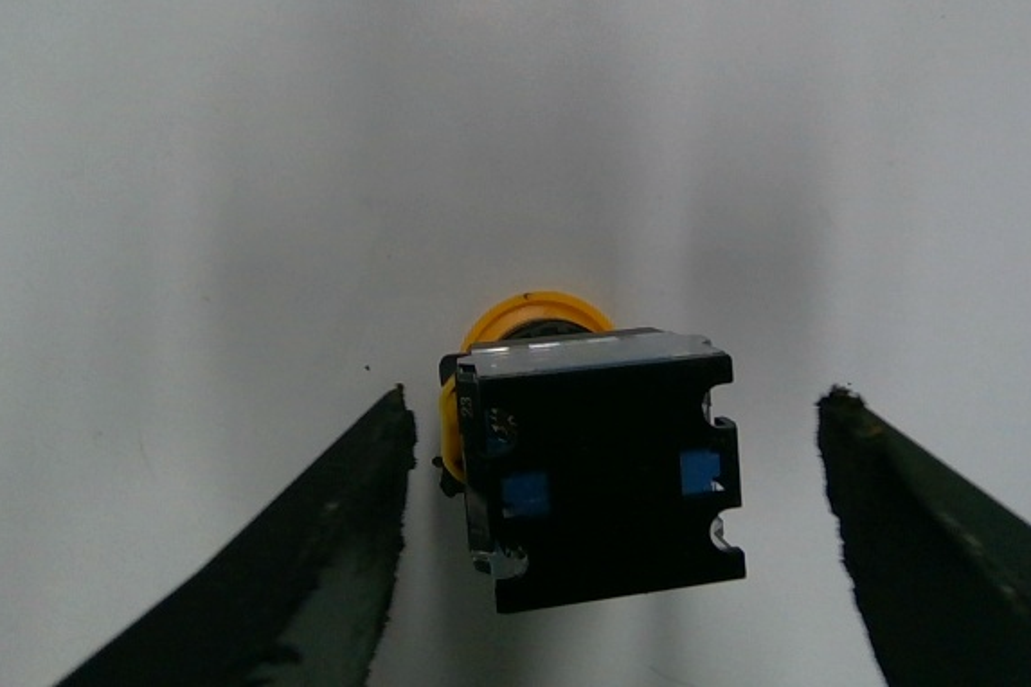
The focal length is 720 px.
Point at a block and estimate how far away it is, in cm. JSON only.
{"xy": [600, 472], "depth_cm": 9.1}
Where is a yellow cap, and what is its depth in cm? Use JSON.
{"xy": [535, 315], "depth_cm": 15.8}
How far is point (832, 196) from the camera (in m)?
0.176
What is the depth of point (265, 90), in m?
0.158
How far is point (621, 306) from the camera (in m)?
0.168
